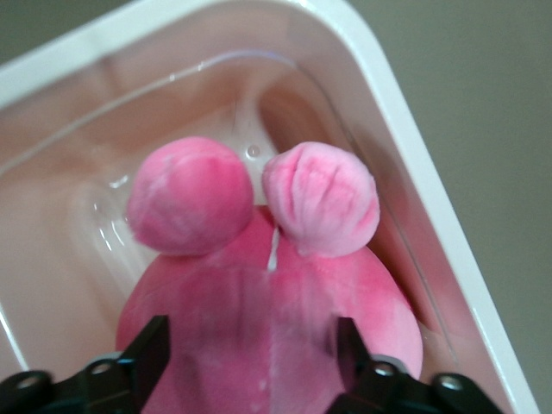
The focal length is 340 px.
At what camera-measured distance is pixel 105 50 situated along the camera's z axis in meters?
0.133

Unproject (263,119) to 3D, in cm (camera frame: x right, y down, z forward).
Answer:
(-1.2, -7.2, 27.1)

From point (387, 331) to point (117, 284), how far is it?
0.691 ft

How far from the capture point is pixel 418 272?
18.5cm

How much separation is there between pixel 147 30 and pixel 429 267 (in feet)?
0.558

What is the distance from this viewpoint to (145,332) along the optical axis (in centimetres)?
13.5

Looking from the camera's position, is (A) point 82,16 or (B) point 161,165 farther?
(A) point 82,16

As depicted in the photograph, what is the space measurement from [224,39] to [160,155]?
6.8cm

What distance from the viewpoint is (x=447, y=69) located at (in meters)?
0.280

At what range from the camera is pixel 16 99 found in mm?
133

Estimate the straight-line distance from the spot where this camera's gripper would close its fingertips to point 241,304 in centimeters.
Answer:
1.5

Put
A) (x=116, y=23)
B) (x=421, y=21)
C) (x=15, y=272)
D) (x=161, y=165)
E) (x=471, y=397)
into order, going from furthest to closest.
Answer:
1. (x=421, y=21)
2. (x=15, y=272)
3. (x=161, y=165)
4. (x=116, y=23)
5. (x=471, y=397)

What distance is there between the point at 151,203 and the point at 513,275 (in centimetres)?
32.3

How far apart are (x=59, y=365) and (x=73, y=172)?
131mm

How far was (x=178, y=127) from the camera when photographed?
257mm

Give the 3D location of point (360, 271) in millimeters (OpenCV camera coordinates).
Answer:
(43, 33, 176)

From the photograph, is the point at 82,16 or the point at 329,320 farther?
the point at 82,16

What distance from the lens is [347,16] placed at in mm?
139

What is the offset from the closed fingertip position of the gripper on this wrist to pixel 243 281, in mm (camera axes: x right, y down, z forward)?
(-7, -23, 4)

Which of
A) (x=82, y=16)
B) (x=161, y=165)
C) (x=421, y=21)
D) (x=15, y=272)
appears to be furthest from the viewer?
(x=421, y=21)

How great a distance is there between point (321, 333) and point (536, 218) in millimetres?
263

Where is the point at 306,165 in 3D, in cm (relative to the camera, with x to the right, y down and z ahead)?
(1.3, -2.0, 15.7)

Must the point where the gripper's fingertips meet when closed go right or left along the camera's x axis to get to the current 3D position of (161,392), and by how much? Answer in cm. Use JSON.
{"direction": "left", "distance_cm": 4.3}

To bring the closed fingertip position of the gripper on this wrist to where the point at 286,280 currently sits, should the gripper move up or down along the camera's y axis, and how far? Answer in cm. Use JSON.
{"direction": "up", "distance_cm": 2.3}

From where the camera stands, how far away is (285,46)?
181 millimetres

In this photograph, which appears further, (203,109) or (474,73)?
(474,73)

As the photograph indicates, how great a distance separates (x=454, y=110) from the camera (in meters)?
0.285
